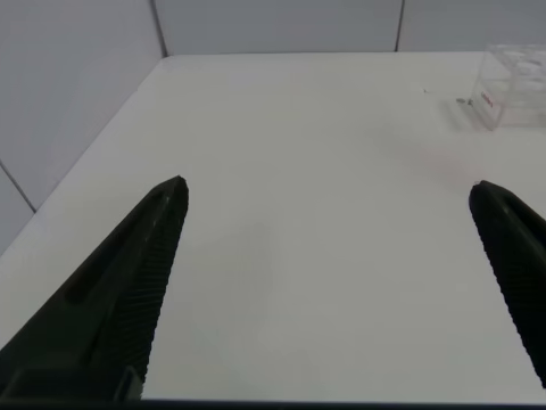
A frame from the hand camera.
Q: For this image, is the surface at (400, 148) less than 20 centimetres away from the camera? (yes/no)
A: No
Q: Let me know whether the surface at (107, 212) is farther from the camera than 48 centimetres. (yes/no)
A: No
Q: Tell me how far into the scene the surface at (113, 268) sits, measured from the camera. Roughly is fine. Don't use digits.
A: Eight centimetres
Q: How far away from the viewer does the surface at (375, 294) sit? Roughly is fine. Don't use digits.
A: Twenty-seven centimetres
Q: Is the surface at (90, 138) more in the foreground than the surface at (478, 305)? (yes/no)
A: No
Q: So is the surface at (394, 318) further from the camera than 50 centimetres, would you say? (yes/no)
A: No
